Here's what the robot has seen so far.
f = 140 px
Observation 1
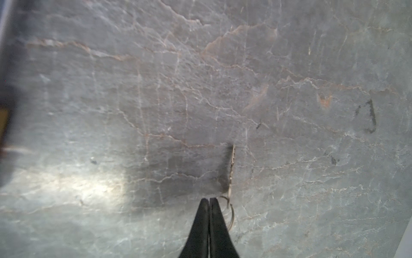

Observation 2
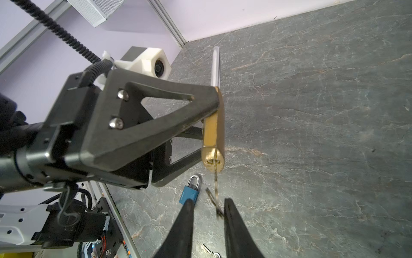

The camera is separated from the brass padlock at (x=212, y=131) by 9.0 cm.
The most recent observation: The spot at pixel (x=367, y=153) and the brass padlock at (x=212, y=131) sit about 25.5 cm from each other.
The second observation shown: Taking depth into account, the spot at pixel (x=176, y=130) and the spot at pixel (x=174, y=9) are 78.4 cm apart.
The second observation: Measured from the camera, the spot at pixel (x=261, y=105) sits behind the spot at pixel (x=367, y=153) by 13.3 cm.
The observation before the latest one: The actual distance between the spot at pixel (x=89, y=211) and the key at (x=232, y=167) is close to 9.8 cm.
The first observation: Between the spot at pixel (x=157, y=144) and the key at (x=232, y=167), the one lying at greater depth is the key at (x=232, y=167).
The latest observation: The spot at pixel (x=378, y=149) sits 20.2 cm from the camera.
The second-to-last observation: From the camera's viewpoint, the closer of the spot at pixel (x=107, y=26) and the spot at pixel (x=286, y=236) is the spot at pixel (x=107, y=26).
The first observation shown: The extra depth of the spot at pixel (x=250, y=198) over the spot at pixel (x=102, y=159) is 4.1 cm.
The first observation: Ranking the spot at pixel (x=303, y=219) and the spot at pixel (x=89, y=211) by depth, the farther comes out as the spot at pixel (x=303, y=219).
